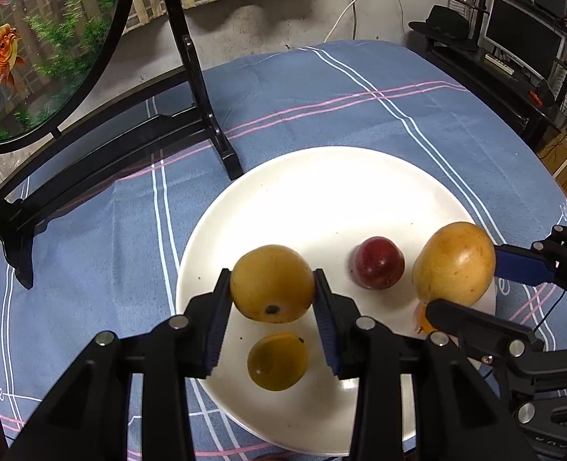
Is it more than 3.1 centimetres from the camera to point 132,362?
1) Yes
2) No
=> 1
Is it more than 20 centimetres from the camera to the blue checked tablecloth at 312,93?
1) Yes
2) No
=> 1
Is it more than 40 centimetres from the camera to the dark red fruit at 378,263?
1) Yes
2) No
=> 2
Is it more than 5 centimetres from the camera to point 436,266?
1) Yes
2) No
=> 1
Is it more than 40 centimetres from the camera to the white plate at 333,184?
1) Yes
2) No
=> 2
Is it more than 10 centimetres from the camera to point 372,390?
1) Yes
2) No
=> 2
